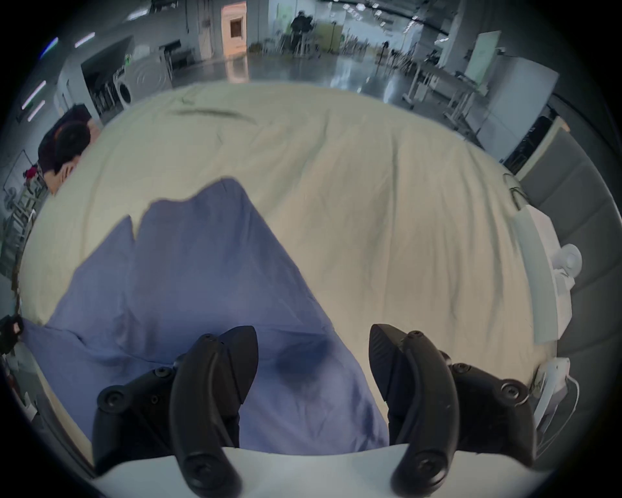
- the spot at pixel (235, 269) depth estimate: 161 mm
- the spot at pixel (225, 254) depth estimate: 167 mm
- the spot at pixel (369, 291) depth estimate: 165 mm
- the spot at pixel (166, 262) depth estimate: 189 mm
- the spot at pixel (194, 180) depth estimate: 208 mm
- the spot at pixel (163, 166) depth estimate: 219 mm
- direct distance the spot at pixel (211, 316)–the spot at pixel (163, 166): 251 mm
- the spot at pixel (211, 316) camera range: 174 mm
